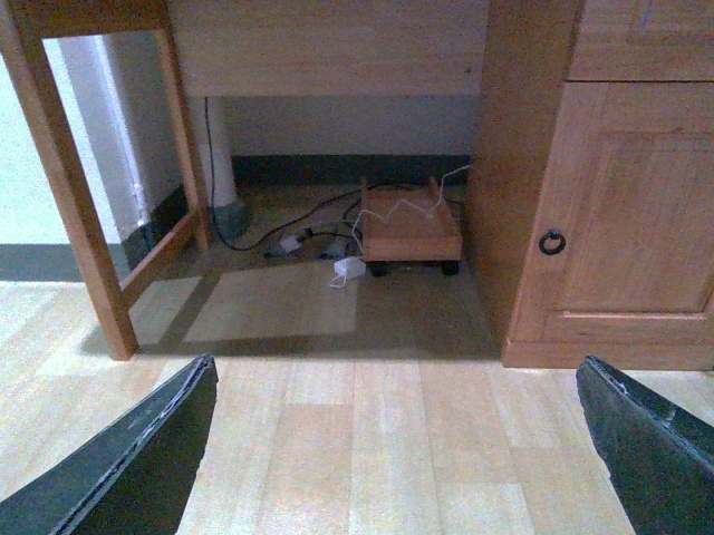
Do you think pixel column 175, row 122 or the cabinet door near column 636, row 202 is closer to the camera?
cabinet door near column 636, row 202
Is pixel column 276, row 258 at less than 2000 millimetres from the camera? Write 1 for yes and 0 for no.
1
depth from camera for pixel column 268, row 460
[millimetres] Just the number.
698
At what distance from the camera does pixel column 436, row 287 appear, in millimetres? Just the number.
1107
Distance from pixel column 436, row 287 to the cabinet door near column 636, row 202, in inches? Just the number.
19.7
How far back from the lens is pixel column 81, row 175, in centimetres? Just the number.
73.0
